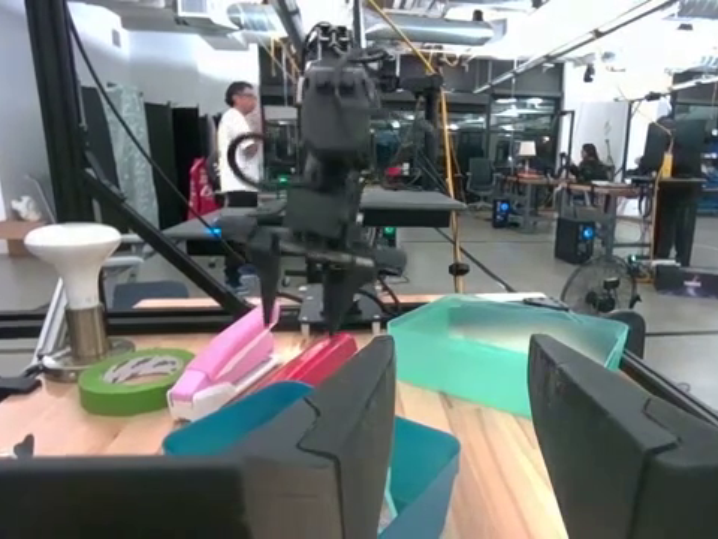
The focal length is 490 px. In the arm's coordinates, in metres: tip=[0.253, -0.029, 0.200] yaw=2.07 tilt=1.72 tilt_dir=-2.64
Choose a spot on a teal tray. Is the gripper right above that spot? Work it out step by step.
Teal tray: at (479, 346)
Spot straight below the gripper: below the image
Error right in the image ≈ 0.060 m
Error up in the image ≈ 0.389 m
Image right, in the arm's axes = (cos(yaw), sin(yaw)) = (cos(2.07), sin(2.07)) = (-0.479, 0.878)
Image up, in the arm's axes = (-sin(yaw), cos(yaw)) = (-0.878, -0.479)
Move = error right * image right + error up * image up = 0.060 * (-0.479, 0.878) + 0.389 * (-0.878, -0.479) = (-0.370, -0.134) m
New position = tip + move = (0.253, -0.029) + (-0.370, -0.134) = (-0.117, -0.163) m
Length of the move = sqrt((-0.370)^2 + (-0.134)^2) = 0.394 m
Lined up (within 0.02 m)? 0.394 >= 0.02, so no
